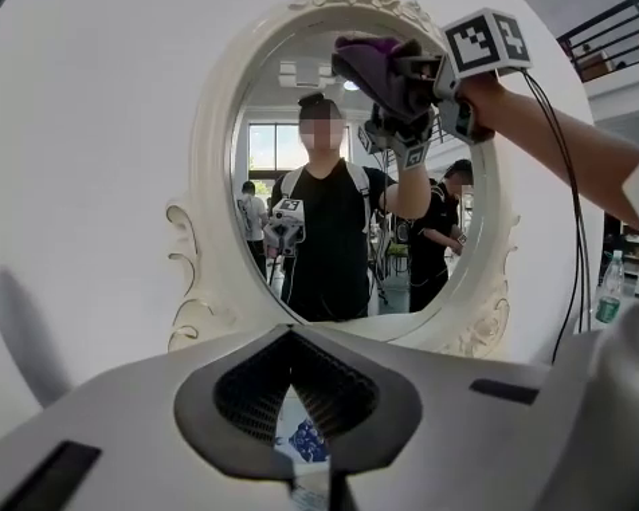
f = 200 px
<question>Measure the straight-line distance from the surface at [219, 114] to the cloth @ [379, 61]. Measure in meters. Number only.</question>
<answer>0.245</answer>
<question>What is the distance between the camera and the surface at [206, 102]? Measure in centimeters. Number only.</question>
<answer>18.7</answer>
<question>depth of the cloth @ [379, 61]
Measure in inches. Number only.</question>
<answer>8.5</answer>
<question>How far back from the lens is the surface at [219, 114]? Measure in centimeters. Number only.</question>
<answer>19.5</answer>
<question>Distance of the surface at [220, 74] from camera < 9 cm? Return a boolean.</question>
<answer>false</answer>
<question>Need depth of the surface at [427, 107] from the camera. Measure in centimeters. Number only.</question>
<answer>24.9</answer>
